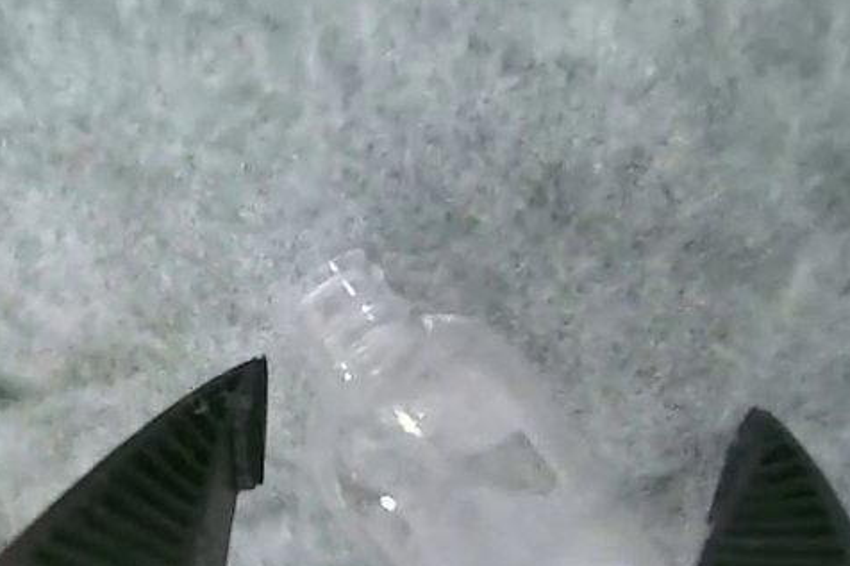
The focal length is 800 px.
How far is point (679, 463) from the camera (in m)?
0.166
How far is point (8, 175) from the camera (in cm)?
14.6
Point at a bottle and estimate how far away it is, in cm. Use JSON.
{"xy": [452, 470], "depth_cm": 16.2}
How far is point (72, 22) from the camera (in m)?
0.139
